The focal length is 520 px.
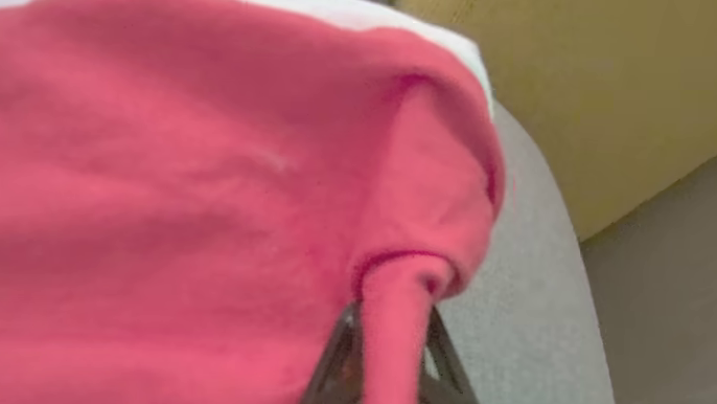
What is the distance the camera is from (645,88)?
39.2 cm

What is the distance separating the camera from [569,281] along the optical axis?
275 mm

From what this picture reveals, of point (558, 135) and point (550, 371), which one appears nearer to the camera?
point (550, 371)

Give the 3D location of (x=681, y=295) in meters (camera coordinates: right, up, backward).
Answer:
(0.302, -0.086, -0.459)

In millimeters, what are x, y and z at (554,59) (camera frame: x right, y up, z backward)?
(142, 102, -382)

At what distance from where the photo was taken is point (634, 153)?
444 mm

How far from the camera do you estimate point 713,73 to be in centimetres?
37.8

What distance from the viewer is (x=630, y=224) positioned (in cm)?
53.4

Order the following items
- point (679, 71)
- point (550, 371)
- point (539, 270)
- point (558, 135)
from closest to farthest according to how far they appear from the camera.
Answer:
point (550, 371)
point (539, 270)
point (679, 71)
point (558, 135)

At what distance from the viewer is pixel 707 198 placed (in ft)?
1.524

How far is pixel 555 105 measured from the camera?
16.20 inches

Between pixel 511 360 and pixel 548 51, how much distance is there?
255 mm

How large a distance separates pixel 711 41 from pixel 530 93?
0.124m

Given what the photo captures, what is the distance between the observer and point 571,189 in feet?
1.585

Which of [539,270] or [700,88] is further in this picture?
[700,88]

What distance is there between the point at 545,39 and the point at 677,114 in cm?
13.6

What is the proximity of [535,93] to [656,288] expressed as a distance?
0.785 feet
